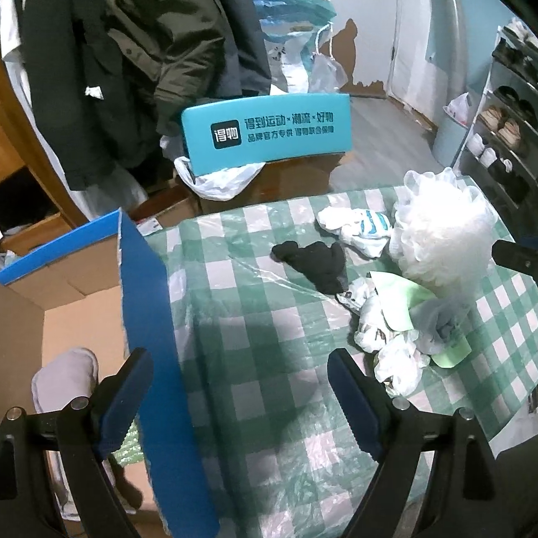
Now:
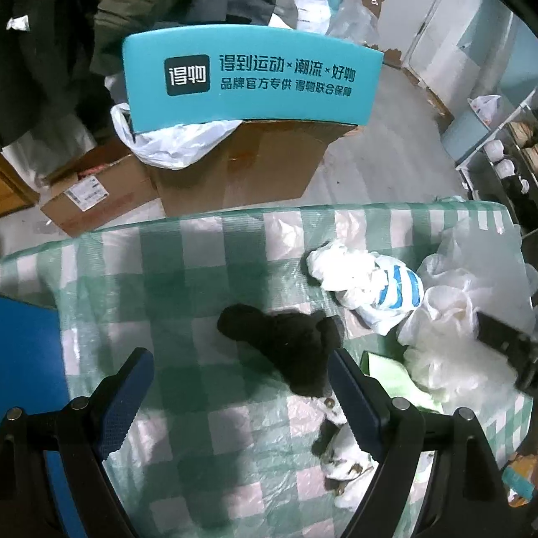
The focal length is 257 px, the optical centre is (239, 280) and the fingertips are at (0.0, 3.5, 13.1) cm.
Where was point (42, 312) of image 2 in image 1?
[159, 262]
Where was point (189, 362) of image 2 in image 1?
[256, 282]
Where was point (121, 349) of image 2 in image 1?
[214, 276]
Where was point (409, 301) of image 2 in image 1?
[381, 227]
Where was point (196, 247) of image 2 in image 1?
[253, 220]
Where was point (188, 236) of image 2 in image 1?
[248, 215]
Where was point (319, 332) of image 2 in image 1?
[330, 252]
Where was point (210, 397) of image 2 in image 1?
[271, 301]
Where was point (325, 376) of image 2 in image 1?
[341, 277]
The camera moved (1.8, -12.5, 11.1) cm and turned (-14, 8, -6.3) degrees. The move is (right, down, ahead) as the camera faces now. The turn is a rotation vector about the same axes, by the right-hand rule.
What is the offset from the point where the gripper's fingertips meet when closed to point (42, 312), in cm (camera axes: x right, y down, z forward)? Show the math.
In image 1: (159, 262)
Lens distortion: too large to triangulate
Estimated depth ≈ 14.3 cm
Right of the camera ≈ -14.2 cm
Down from the camera ≈ 2.3 cm
From the fingertips = (right, down, depth) - fingertips = (-14.2, 2.3, 14.3) - (0.0, 3.5, 13.1) = (-14.2, -1.2, 1.2) cm
Between the fingers? no
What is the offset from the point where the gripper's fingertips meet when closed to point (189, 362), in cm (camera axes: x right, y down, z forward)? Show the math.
In image 1: (256, 282)
Lens distortion: small
With the camera's turn undone = (256, 282) rotated by (14, -8, 6.3) degrees = (223, 218)
Shift in y = 218 - 362 = -144 px
Pixels from centre = 218 - 280 = -62 px
Depth = (focal length * move down - pixels from centre * move ahead) / shift = (257 * (-12.5) - (-62) * 11.1) / (-144) = (-3212.5 - (-688.2)) / (-144) = -2524.3 / (-144) = 17.5 cm
Right of the camera ≈ -3.5 cm
Down from the camera ≈ 5.9 cm
From the fingertips = (right, down, depth) - fingertips = (-3.5, 5.9, 17.5) - (0.0, 3.5, 13.1) = (-3.5, 2.4, 4.4) cm
Between the fingers? no
